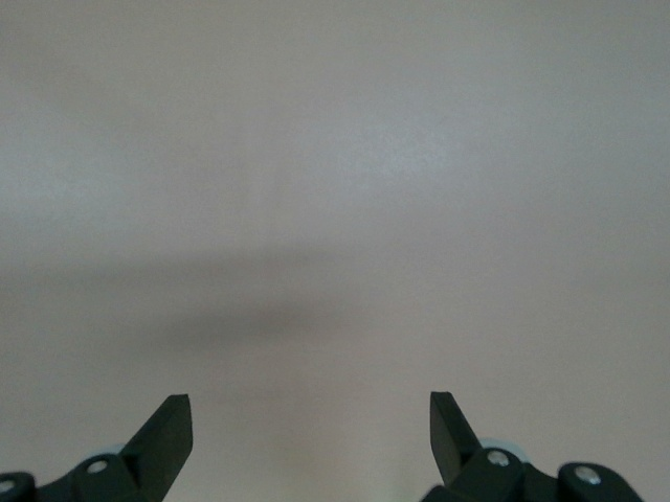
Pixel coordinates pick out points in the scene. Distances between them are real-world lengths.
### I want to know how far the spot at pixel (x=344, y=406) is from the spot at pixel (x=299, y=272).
22.6 cm or so.

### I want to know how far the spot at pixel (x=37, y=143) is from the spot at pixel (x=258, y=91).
33.3 cm or so.

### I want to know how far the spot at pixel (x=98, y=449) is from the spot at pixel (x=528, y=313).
71.8 cm or so.

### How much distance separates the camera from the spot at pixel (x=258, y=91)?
It's 57.3 cm away.

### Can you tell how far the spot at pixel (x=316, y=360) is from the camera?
It's 62.9 cm away.

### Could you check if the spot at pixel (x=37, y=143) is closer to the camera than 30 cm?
No

